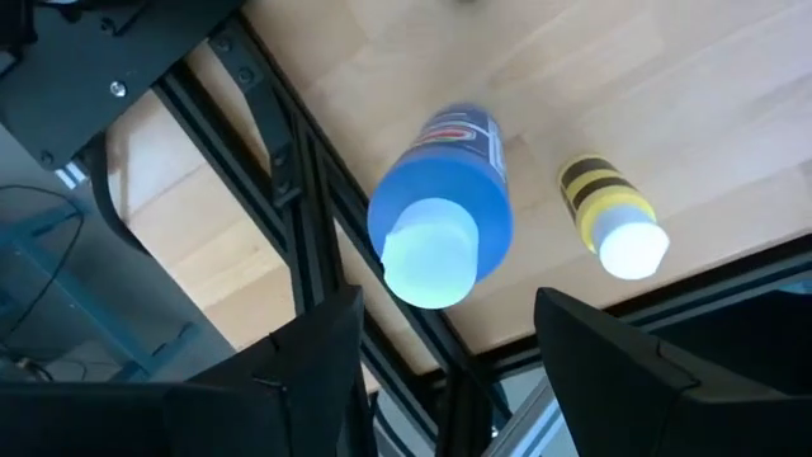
Q: Express the location of the blue bottle relative to the camera as a 3D vector in inches, with the axes being x right, y down, z forward.
A: (0.4, -0.2, 4.9)
